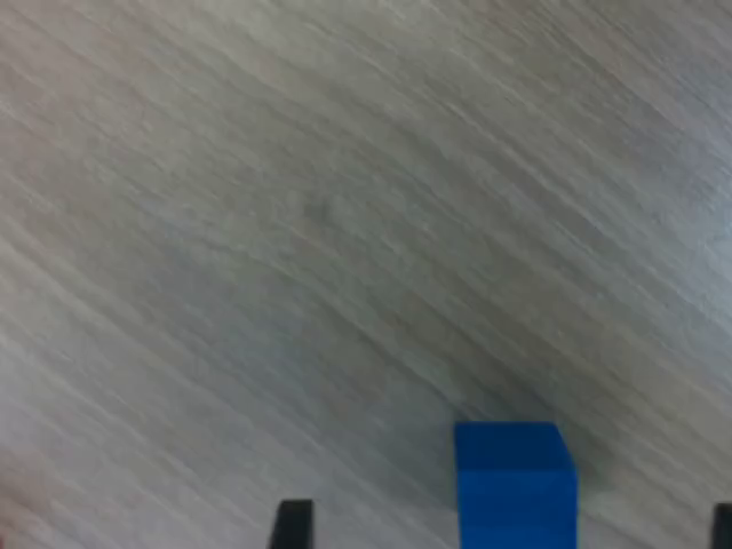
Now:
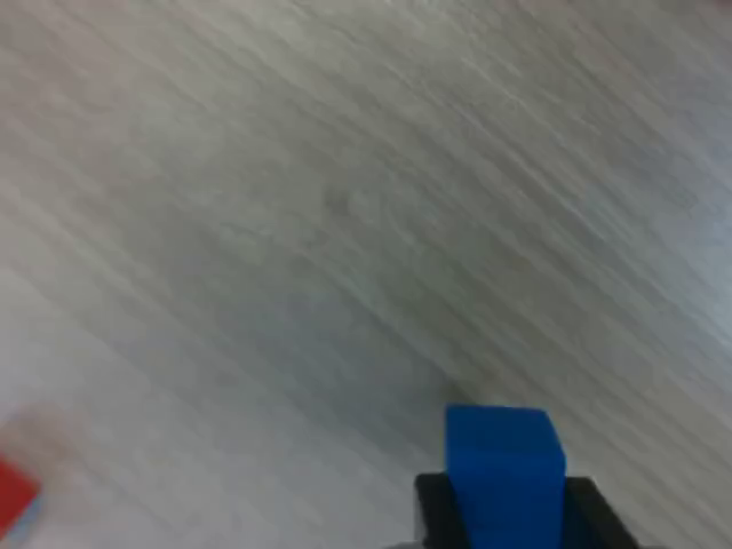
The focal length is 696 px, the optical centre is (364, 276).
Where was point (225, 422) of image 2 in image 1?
[205, 461]
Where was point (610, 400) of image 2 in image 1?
[629, 418]
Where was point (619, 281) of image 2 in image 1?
[631, 285]
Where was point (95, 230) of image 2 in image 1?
[53, 253]
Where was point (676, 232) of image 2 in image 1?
[691, 228]
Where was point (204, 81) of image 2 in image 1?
[166, 85]
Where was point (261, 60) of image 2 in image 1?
[227, 58]
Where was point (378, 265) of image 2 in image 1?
[365, 279]
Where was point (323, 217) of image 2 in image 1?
[303, 228]
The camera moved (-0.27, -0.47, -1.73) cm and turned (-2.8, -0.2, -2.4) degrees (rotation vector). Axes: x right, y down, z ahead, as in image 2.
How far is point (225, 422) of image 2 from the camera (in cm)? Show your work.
Match in image 1: (205, 461)
Lens distortion: small
Corrected for the turn = (205, 461) rotated by (2.8, 0.2, 2.4) degrees = (203, 418)
Parallax in x = 203 - 225 = -22 px
Pixels from centre = 203 - 364 = -161 px
Depth = (focal length · move right - pixels from centre · move ahead) / parallax = (696 · (-0.27) - (-161) · (-1.73)) / (-22) = (-187.92 - 278.53) / (-22) = -466.45 / (-22) = 21.2 cm
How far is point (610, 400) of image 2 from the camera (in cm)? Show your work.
Match in image 1: (629, 418)
Lens distortion: small
Corrected for the turn = (629, 418) rotated by (2.8, 0.2, 2.4) degrees = (624, 394)
Parallax in x = 624 - 610 = 14 px
Pixels from centre = 624 - 364 = 260 px
Depth = (focal length · move right - pixels from centre · move ahead) / parallax = (696 · (-0.27) - 260 · (-1.73)) / 14 = (-187.92 - (-449.8)) / 14 = 261.88 / 14 = 18.7 cm
